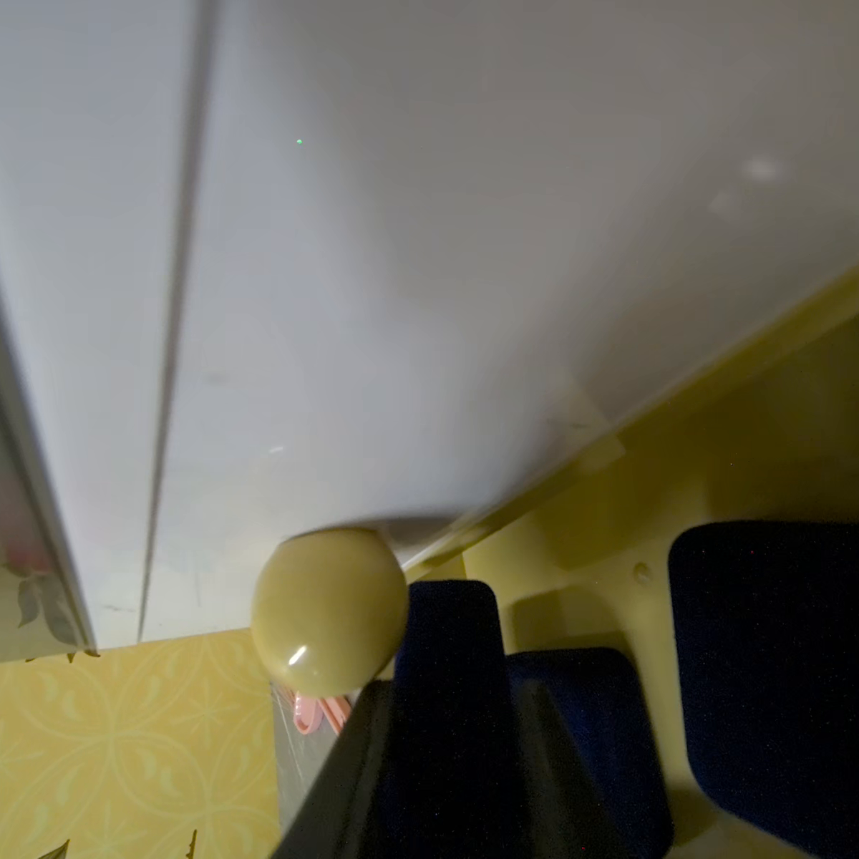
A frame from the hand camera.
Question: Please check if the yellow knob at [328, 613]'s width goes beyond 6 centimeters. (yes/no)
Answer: No.

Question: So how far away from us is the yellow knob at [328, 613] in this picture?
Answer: That's 84 millimeters.

